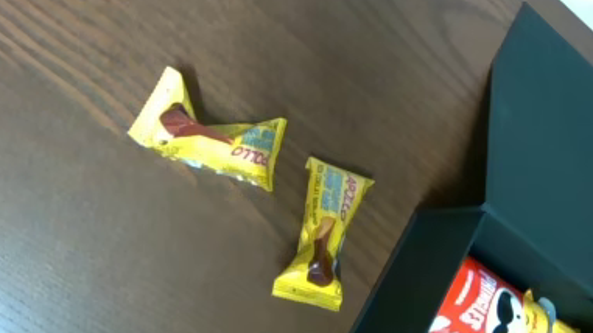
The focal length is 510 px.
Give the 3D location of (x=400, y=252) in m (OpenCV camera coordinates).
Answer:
(0.082, 0.069, 0.401)

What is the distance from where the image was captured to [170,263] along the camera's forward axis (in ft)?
1.14

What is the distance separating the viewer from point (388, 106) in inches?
16.68

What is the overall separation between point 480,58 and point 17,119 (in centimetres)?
38.1

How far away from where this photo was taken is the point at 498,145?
40.2 centimetres

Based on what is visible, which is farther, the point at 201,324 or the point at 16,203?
the point at 201,324

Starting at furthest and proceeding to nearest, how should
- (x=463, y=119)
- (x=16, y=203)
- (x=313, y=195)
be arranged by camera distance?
(x=463, y=119) > (x=313, y=195) > (x=16, y=203)

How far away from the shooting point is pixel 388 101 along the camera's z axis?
16.69 inches

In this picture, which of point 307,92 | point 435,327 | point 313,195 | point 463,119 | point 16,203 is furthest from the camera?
point 463,119

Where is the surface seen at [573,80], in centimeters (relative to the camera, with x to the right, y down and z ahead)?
(26.9, -8.4, 50.0)

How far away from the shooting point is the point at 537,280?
1.287 feet

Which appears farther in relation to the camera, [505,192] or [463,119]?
[463,119]

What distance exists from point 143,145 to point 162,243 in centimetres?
6.9

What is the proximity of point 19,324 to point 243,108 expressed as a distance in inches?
8.23

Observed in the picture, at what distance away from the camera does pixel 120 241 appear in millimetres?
337

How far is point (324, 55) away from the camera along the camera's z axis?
0.41 metres

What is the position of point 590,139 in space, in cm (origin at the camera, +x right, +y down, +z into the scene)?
(27.7, -2.6, 48.4)

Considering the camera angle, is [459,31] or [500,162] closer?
[500,162]

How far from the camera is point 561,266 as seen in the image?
0.37 meters

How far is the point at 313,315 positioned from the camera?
378 millimetres

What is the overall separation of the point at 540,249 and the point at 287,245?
182 mm

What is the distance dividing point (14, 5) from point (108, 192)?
0.14 m

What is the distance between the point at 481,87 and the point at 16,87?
37.5 centimetres
